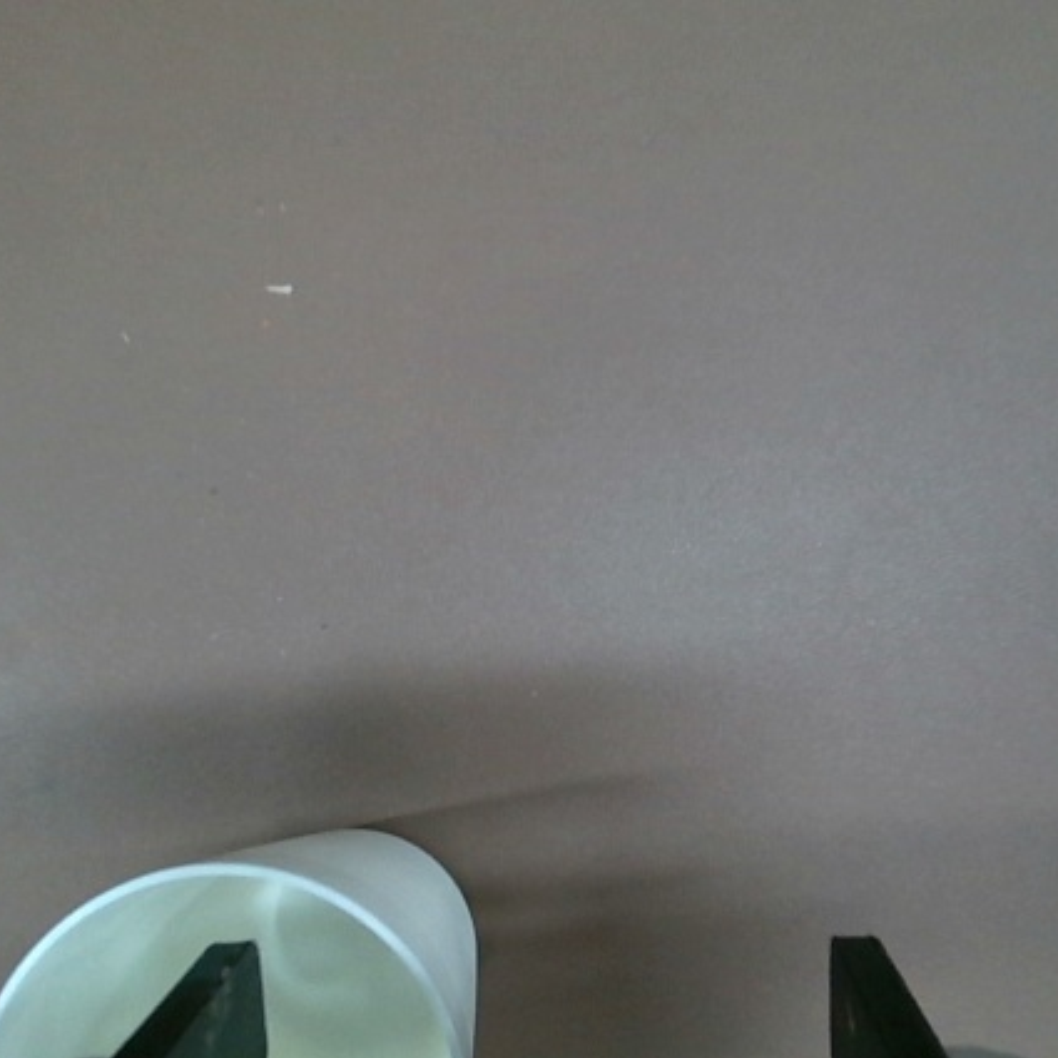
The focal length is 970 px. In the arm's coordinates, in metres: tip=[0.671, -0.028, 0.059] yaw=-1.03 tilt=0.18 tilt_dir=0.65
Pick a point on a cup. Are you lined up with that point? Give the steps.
Cup: at (382, 924)
Going straight down, the gripper lands at: (564, 876)
Error right in the picture ≈ -0.023 m
Error up in the picture ≈ 0.009 m (as if seen from straight overhead; perspective puts the point's pixel below the landing spot)
Picture right, in the arm's axes = (cos(yaw), sin(yaw)) = (cos(-1.03), sin(-1.03)) = (0.515, -0.857)
Picture up, in the arm's axes = (-sin(yaw), cos(yaw)) = (0.857, 0.515)
Move = error right * picture right + error up * picture up = -0.023 * (0.515, -0.857) + 0.009 * (0.857, 0.515) = (-0.004, 0.024) m
New position = tip + move = (0.671, -0.028) + (-0.004, 0.024) = (0.667, -0.004) m
Distance to move = sqrt((-0.004)^2 + 0.024^2) = 0.024 m
Lined up (within 0.02 m)? 0.024 >= 0.02, so no
